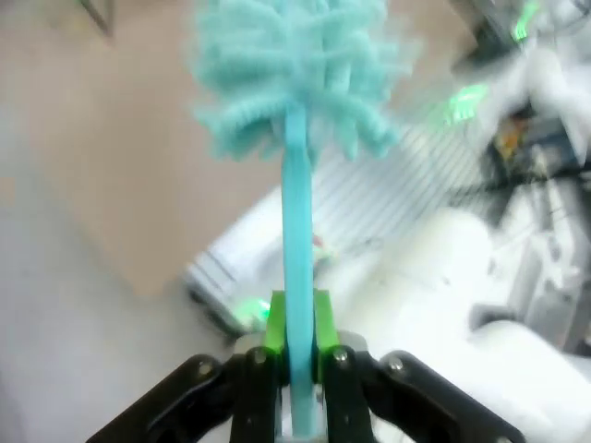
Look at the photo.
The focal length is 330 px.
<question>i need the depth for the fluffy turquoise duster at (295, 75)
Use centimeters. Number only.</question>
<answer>10.8</answer>
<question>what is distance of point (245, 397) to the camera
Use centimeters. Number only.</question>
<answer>8.4</answer>
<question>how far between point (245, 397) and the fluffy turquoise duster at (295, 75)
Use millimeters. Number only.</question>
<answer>103</answer>
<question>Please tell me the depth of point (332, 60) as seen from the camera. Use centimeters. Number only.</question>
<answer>10.6</answer>
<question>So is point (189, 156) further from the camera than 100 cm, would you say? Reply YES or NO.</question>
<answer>NO.</answer>
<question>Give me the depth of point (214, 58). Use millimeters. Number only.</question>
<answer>107</answer>
